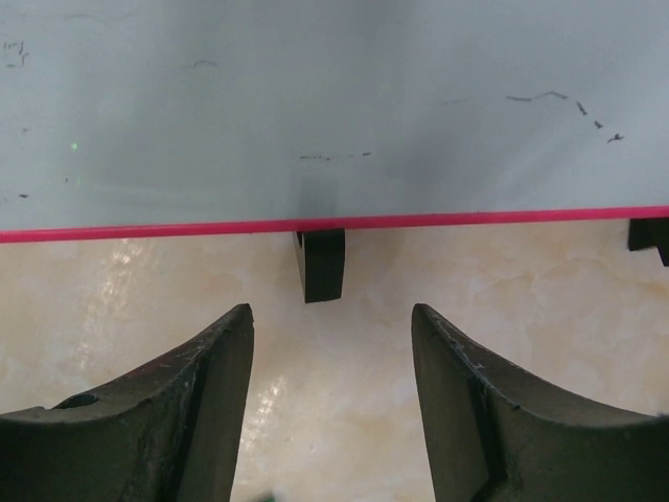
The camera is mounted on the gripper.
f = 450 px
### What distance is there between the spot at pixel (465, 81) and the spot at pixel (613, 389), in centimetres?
17.1 cm.

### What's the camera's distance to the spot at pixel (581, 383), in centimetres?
20.4 cm.

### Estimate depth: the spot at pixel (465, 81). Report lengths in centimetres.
11.5 cm.

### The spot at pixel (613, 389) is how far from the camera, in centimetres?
20.6 cm.

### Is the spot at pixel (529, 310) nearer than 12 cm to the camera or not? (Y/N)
N.

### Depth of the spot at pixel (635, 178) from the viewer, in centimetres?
14.7 cm.

